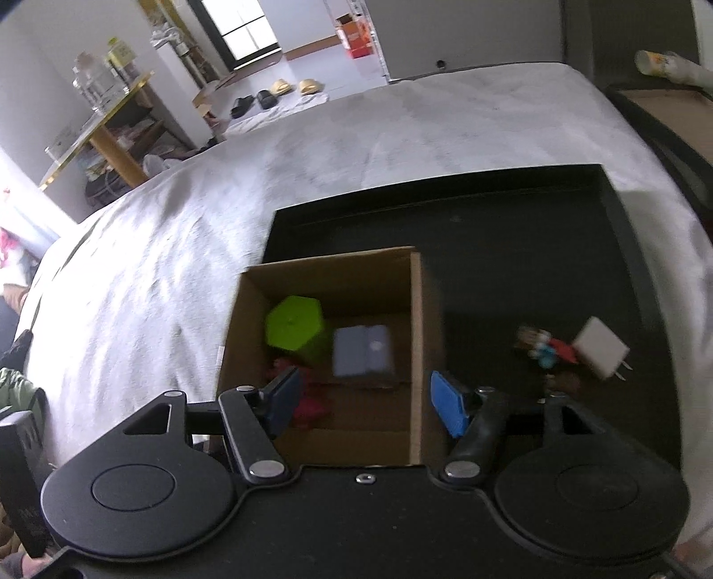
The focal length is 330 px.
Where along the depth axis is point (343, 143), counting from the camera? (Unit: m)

About 0.514 m

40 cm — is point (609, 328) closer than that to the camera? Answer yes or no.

Yes

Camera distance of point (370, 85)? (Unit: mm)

About 1535 mm

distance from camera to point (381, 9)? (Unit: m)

About 1.034 m

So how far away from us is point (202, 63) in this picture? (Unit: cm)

About 230.0 cm

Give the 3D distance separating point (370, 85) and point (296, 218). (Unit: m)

About 1.522 m

